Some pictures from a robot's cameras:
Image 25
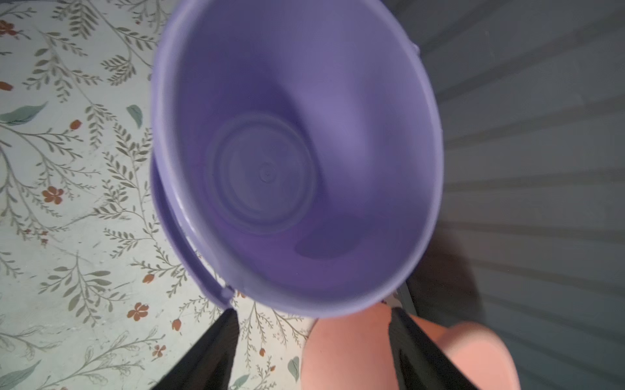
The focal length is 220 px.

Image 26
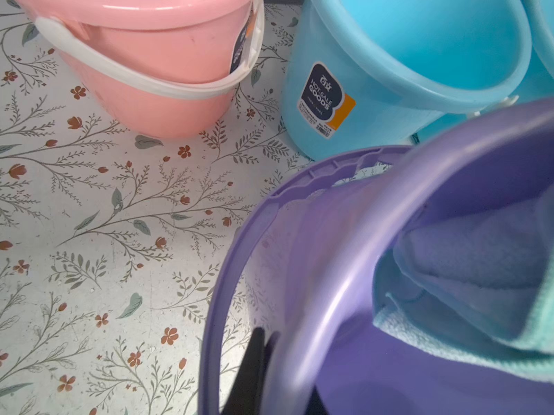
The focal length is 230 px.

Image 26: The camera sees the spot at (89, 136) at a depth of 27.0 centimeters.
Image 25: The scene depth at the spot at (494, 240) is 28.4 centimeters.
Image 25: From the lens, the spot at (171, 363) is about 23.7 centimeters away.
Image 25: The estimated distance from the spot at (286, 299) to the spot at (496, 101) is 27.2 centimeters.
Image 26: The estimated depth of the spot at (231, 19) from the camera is 16.1 centimeters.
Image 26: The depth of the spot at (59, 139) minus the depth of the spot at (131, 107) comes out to 5.7 centimeters.
